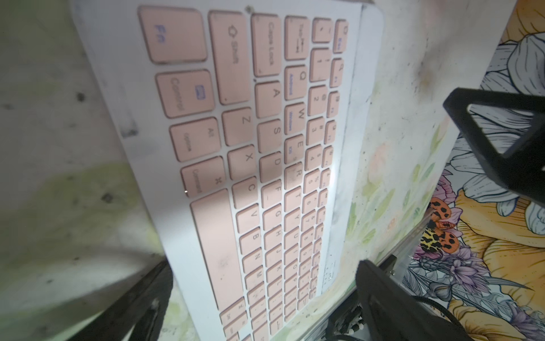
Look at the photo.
The surface at (170, 123) or the surface at (188, 273), which one's closer?
A) the surface at (188, 273)
B) the surface at (170, 123)
B
The surface at (444, 149) or the pink keypad at (265, 162), which one's closer?
A) the pink keypad at (265, 162)
B) the surface at (444, 149)
A
The surface at (227, 211) or the surface at (89, 194), which one's closer?
A) the surface at (227, 211)
B) the surface at (89, 194)
B
The surface at (372, 93) or the surface at (76, 197), which one's closer?
A) the surface at (372, 93)
B) the surface at (76, 197)
B
Compute the norm of the vector from the surface at (188, 273) to the pink keypad at (265, 162).
A) 0.04 m
B) 0.07 m
B
